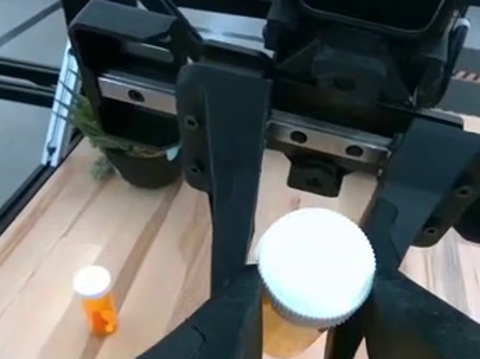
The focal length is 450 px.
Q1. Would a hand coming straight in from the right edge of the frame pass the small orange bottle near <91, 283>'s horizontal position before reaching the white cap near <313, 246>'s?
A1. no

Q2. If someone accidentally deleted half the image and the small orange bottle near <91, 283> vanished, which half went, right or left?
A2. left

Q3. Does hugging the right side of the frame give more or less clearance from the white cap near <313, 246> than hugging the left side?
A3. less

